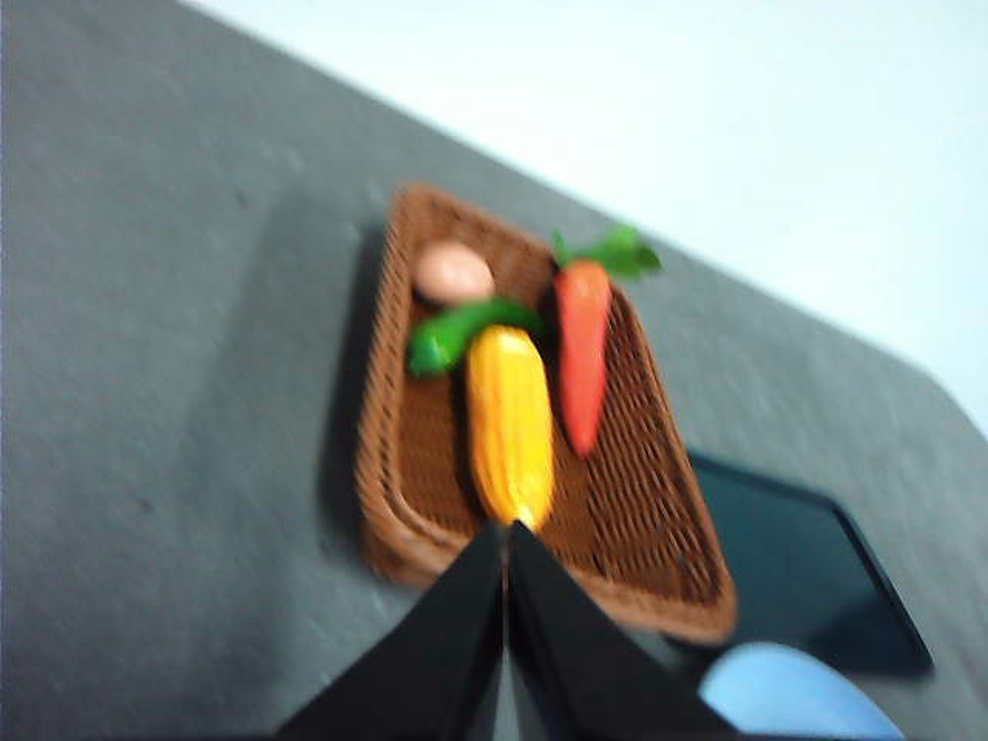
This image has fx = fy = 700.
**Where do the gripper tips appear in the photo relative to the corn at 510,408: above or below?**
Below.

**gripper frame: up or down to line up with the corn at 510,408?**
Down.

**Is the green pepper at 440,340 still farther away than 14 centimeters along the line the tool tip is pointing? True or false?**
True.

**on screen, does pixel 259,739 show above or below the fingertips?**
Below.

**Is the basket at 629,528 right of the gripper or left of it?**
Right.

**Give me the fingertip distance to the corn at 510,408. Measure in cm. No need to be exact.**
24 centimeters.

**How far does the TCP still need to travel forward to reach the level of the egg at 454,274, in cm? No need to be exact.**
34 centimeters.

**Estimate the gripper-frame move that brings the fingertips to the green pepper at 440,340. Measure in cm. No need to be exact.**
4 centimeters to the left, 5 centimeters down, 27 centimeters forward.

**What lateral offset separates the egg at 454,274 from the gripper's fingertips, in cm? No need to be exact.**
3 centimeters to the left.

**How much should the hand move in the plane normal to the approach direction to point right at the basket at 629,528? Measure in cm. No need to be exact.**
7 centimeters to the right, 15 centimeters down.

